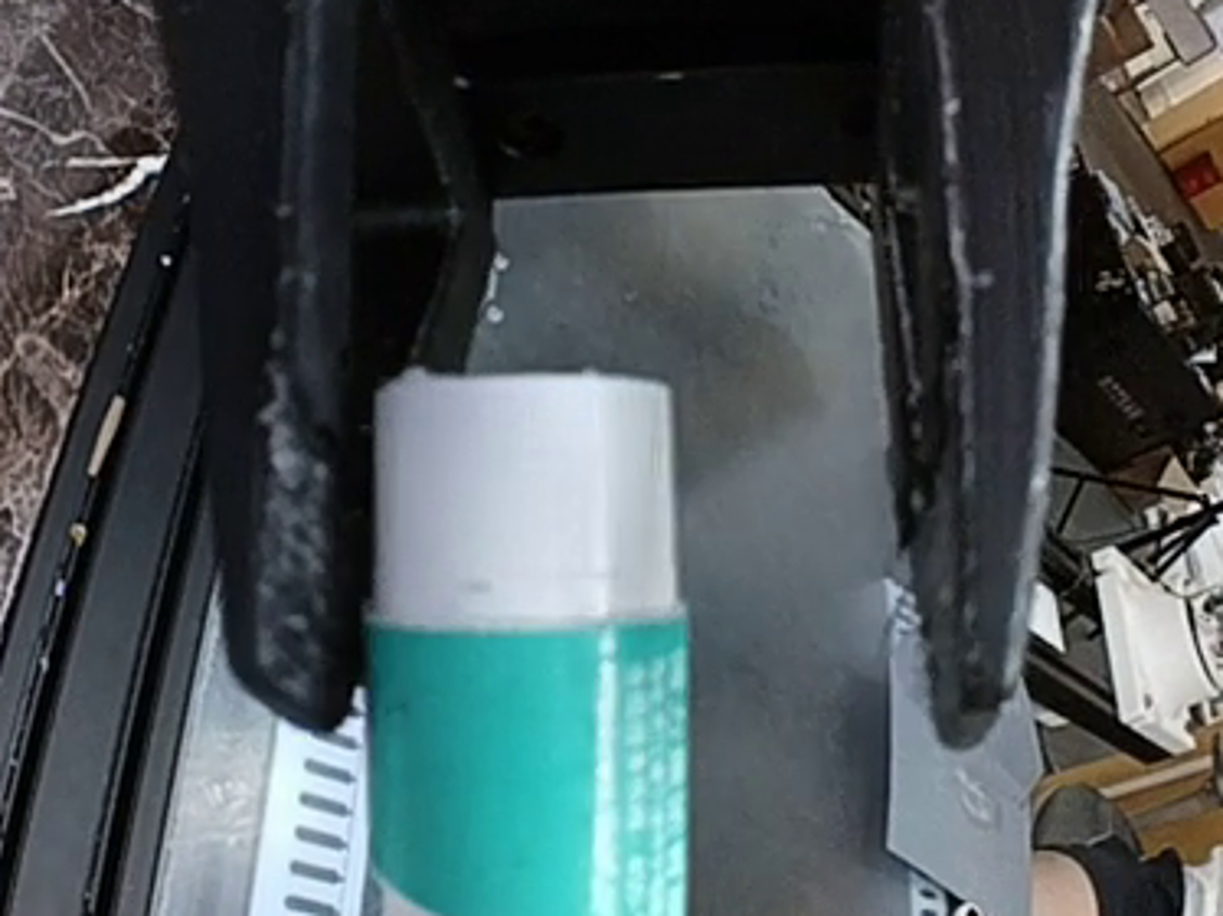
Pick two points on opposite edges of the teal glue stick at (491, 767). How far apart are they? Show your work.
Real size: about 2.1 cm
Opposite edges: (371, 767), (685, 767)
Size in pixels = 685 - 371 = 314 px
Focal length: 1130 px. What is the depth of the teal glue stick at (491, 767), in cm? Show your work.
Distance = focal length * real size / size in pixels = 1130 * 2.1 / 314 = 7.6 cm
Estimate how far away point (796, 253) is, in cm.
71.7
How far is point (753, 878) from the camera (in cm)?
43.5
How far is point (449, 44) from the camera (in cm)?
12.2
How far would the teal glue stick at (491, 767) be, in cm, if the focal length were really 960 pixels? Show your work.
Distance = focal length * real size / size in pixels = 960 * 2.1 / 314 = 6.4 cm
